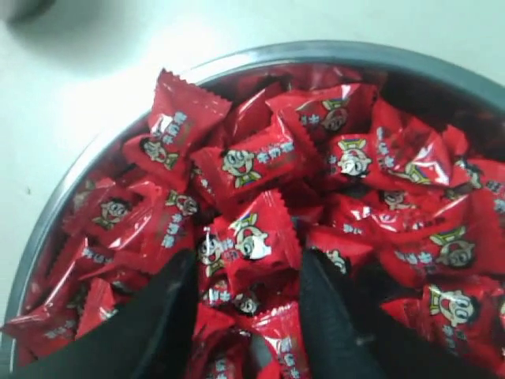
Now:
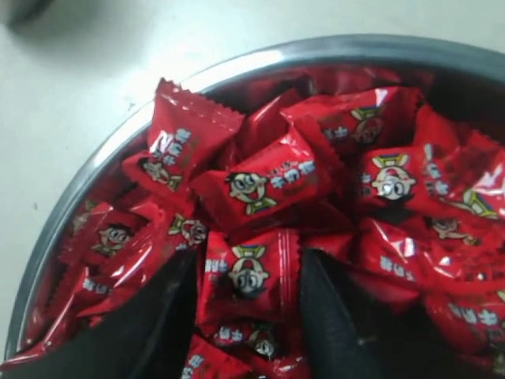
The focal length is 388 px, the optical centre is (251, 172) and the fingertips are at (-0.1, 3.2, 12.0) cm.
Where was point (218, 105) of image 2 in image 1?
[210, 93]
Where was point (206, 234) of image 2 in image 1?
[197, 208]
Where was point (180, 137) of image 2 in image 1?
[178, 120]
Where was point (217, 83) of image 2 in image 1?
[210, 77]
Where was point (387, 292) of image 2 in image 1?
[348, 248]
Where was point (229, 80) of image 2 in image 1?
[220, 74]
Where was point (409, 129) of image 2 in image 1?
[368, 119]
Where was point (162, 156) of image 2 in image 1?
[161, 136]
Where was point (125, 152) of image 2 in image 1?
[126, 135]
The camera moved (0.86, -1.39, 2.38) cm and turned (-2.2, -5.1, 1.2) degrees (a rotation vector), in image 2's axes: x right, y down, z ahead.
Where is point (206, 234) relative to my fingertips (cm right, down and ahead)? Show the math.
In image 1: (197, 208)
Lens distortion: small
Without the rotation = (197, 208) rotated by (2.2, 5.1, -1.2) degrees = (233, 194)
Disparity in y = 194 - 234 = -40 px
Pixels from centre = 194 - 172 = 22 px
Depth = (focal length × move down - pixels from centre × move ahead) / disparity = (388 × (-1.39) - 22 × 2.38) / (-40) = (-539.32 - 52.36) / (-40) = -591.68 / (-40) = 14.8 cm
Right of the camera = (x - centre x) × depth / focal length = (206 - 251) × 14.8 / 388 = -1.7 cm
Down from the camera = (y - centre y) × depth / focal length = (234 - 172) × 14.8 / 388 = 2.4 cm
From the fingertips = (right, down, depth) - fingertips = (-1.7, 2.4, 14.8) - (-0.1, 3.2, 12.0) = (-1.6, -0.8, 2.8) cm
Between the fingers? no
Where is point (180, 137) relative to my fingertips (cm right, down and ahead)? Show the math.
In image 1: (178, 120)
Lens distortion: small
Without the rotation = (178, 120) rotated by (2.2, 5.1, -1.2) degrees = (212, 107)
Disparity in x = 212 - 180 = 32 px
Pixels from centre = 212 - 251 = -39 px
Depth = (focal length × move right - pixels from centre × move ahead) / disparity = (388 × 0.86 - (-39) × 2.38) / 32 = (333.68 - (-92.82)) / 32 = 426.5 / 32 = 13.3 cm
Right of the camera = (x - centre x) × depth / focal length = (180 - 251) × 13.3 / 388 = -2.4 cm
Down from the camera = (y - centre y) × depth / focal length = (137 - 172) × 13.3 / 388 = -1.2 cm
From the fingertips = (right, down, depth) - fingertips = (-2.4, -1.2, 13.3) - (-0.1, 3.2, 12.0) = (-2.3, -4.4, 1.3) cm
Between the fingers? no
